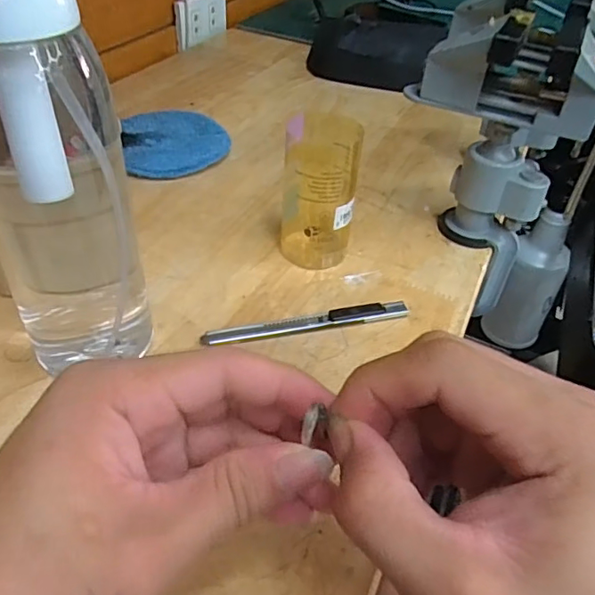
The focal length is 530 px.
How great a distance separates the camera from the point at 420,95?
37.7cm

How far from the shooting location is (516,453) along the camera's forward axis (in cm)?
14.7

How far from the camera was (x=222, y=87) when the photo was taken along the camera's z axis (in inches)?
24.38

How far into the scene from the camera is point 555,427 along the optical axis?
144mm

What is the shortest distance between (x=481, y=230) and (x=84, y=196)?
29.7 cm

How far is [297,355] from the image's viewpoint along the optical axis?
325mm

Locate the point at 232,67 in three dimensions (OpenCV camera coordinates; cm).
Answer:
(-8.2, -28.7, 66.6)

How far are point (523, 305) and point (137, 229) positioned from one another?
582mm

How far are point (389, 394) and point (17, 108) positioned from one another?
18.1cm

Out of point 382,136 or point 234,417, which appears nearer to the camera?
point 234,417

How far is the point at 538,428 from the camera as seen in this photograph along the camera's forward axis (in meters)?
0.14

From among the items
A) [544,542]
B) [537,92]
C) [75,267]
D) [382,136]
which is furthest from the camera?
[382,136]

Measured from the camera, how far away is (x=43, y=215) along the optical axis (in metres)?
0.24

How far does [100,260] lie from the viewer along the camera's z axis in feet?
0.88

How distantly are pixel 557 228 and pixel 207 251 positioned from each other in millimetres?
516

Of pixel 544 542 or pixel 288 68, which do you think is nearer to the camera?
pixel 544 542

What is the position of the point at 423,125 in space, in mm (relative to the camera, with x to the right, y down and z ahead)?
(137, -188, 582)

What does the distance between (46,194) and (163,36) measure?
582 mm

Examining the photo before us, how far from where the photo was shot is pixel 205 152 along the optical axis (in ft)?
1.56

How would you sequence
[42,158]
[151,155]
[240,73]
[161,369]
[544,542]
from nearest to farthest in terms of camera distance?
[544,542] → [161,369] → [42,158] → [151,155] → [240,73]

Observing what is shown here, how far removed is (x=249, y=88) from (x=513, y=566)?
1.925ft

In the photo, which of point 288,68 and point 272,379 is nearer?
point 272,379

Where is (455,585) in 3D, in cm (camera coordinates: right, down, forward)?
(4.2, 7.6, 14.1)
